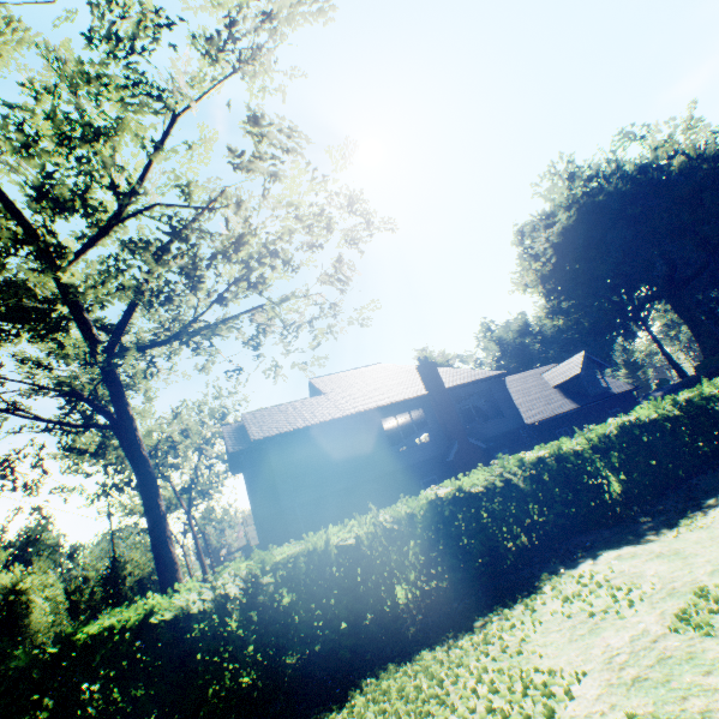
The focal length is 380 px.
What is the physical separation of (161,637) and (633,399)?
30547 millimetres

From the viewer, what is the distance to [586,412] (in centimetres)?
2548

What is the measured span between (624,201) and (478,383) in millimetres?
35042

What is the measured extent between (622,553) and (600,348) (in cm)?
5915

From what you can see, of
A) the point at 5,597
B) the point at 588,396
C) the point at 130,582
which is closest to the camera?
the point at 5,597

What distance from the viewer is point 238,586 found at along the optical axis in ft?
26.0

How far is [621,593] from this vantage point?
6.24 m

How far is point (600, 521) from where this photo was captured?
1069 centimetres

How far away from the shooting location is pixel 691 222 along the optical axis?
39.3 meters

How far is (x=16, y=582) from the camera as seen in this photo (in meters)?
18.2

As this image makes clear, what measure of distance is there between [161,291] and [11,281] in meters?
2.73

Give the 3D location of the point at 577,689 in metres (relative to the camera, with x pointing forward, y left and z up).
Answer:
(4.39, -2.49, -3.78)

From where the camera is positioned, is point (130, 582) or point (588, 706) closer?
point (588, 706)

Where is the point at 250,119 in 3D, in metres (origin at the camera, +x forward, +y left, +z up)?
(8.67, 2.47, 5.38)

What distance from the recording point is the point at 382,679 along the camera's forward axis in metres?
6.15

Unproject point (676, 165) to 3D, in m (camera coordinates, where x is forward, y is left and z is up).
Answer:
(34.25, -27.48, 16.83)

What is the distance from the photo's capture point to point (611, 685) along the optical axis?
13.9ft

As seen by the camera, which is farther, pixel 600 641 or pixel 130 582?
pixel 130 582

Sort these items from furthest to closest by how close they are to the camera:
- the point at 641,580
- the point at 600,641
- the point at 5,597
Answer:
the point at 5,597 > the point at 641,580 > the point at 600,641

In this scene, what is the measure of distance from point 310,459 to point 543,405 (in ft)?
53.3

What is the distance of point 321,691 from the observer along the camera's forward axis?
651cm

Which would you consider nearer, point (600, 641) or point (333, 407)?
point (600, 641)

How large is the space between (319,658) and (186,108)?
37.1 ft
